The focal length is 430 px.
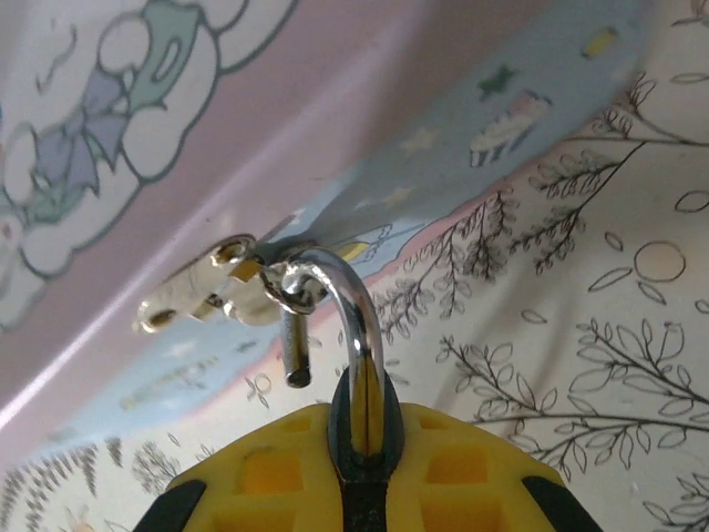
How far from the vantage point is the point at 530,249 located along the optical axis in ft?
0.334

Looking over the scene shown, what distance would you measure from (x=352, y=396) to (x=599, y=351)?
0.188 ft

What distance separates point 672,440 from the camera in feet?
0.286

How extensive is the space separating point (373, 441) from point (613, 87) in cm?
9.1

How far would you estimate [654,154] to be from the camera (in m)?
0.092

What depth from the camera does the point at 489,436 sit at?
7.6 cm

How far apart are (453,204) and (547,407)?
0.169 feet

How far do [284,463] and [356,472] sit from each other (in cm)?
1.2

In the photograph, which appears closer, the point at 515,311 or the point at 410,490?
the point at 410,490

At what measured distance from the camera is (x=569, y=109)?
0.094 m

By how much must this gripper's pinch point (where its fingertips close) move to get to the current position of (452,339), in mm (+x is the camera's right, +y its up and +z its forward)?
(23, 17, 15)

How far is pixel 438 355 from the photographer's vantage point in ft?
0.360

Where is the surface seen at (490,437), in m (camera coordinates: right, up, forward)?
(0.023, -0.030, 0.076)

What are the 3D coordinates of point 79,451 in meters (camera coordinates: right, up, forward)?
(-0.110, -0.073, 0.168)

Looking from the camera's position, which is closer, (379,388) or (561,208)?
(379,388)

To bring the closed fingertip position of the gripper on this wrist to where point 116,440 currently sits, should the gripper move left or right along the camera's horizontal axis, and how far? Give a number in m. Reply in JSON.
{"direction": "left", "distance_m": 0.091}

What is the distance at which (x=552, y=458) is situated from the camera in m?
0.097

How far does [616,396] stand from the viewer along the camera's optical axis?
0.092m

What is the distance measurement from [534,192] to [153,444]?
0.148 meters

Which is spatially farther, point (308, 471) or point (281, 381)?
point (281, 381)

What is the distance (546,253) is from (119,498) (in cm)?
16.9

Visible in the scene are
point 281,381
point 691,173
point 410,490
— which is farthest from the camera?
point 281,381

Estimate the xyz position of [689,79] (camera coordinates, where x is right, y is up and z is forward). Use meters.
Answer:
(0.070, 0.039, 0.090)

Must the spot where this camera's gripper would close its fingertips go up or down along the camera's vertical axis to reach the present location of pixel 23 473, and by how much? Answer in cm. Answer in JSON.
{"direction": "down", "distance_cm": 5.3}

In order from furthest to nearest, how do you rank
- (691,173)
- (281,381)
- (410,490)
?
(281,381), (691,173), (410,490)

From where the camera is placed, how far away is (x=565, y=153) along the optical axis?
3.94 inches

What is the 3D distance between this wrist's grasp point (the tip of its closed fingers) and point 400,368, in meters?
0.024
